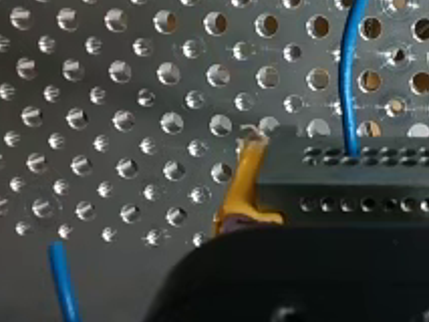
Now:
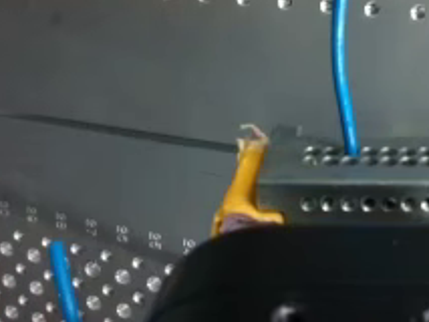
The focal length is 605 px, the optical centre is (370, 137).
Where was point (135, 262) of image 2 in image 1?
out of view
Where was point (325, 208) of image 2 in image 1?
moved
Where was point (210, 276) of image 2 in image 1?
on the gripper
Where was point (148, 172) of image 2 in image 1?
out of view
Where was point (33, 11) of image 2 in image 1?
out of view
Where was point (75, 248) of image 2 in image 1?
out of view
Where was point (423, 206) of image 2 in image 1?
moved
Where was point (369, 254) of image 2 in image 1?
on the gripper
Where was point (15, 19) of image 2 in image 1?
out of view
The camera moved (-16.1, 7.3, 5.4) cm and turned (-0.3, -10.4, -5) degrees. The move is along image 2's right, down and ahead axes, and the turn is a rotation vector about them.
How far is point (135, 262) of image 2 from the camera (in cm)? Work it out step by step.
In image 1: out of view, so can't triangulate
Estimated depth ≈ 32.2 cm
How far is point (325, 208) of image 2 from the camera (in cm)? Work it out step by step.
In image 1: it moved, so can't triangulate
Estimated depth ≈ 11.4 cm
